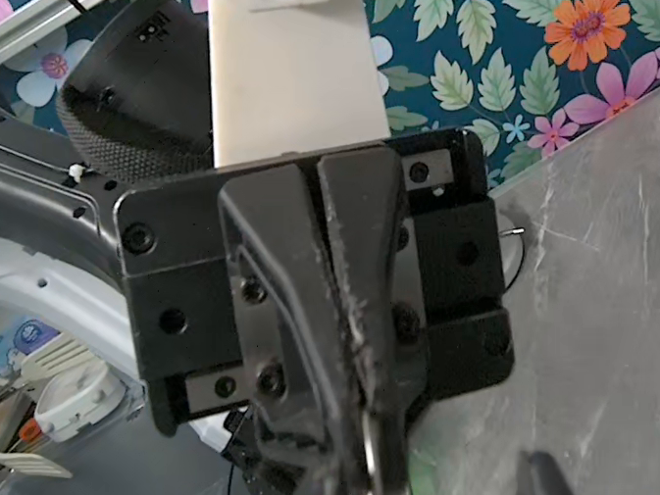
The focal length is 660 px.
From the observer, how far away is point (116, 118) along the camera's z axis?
0.815 feet

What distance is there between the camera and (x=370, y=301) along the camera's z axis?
12.8 centimetres

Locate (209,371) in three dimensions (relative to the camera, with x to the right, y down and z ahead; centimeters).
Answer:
(-3.1, 3.0, 19.9)

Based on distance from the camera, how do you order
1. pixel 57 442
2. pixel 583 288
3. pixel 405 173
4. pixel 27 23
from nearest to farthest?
pixel 405 173 < pixel 583 288 < pixel 27 23 < pixel 57 442

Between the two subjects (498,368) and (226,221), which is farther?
(498,368)

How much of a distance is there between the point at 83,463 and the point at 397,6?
571 mm

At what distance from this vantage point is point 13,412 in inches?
35.66

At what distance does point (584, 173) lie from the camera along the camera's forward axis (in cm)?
65.4

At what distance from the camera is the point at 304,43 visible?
17.1 centimetres

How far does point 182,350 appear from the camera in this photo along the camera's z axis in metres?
0.19

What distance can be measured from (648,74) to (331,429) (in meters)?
0.76

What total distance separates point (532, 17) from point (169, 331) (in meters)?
0.62

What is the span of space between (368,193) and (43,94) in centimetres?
62.2

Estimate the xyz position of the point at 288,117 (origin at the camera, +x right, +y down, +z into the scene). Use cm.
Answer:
(-1.0, -3.4, 17.8)

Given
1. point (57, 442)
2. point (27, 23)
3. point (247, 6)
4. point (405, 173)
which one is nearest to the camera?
point (247, 6)

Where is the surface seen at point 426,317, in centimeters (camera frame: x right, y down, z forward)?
(2.9, 1.7, 19.4)

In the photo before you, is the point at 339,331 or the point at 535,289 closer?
the point at 339,331

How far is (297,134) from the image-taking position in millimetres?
180

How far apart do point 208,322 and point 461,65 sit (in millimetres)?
594

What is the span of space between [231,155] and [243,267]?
0.108ft

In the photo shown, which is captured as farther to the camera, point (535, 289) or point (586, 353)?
point (535, 289)

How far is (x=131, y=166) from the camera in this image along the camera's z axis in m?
0.26

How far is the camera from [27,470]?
848 millimetres
